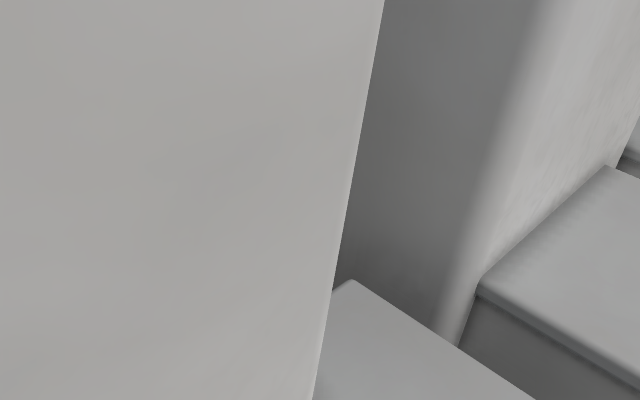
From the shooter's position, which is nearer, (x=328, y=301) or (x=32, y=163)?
(x=32, y=163)

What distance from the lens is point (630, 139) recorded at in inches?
42.68

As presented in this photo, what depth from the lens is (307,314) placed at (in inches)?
15.58

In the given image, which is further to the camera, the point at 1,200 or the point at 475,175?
the point at 475,175

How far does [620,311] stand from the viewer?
0.68 m

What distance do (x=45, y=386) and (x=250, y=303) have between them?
118mm

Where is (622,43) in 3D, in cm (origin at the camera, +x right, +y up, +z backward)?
(35.7, 18.5, -70.8)

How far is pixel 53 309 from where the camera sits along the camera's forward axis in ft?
0.75

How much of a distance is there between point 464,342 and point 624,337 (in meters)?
0.19

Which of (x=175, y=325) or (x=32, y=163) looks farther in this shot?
(x=175, y=325)

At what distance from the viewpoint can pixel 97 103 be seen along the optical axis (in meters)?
0.20

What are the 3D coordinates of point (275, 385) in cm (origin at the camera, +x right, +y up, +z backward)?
(-3.0, -12.6, -40.8)

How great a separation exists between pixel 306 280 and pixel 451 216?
32.4 cm

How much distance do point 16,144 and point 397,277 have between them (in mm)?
600

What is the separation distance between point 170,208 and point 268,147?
5.7cm

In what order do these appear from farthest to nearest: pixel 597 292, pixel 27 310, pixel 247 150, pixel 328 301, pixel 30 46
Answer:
pixel 597 292, pixel 328 301, pixel 247 150, pixel 27 310, pixel 30 46

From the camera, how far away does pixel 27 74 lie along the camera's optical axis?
0.18m

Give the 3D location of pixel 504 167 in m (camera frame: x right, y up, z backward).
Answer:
(0.186, 0.033, -0.605)

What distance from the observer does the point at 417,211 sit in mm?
686

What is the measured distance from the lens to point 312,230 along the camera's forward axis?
0.35 meters

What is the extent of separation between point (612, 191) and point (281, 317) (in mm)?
723

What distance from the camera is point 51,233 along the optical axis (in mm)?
211

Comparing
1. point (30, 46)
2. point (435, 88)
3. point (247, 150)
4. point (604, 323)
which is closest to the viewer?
point (30, 46)
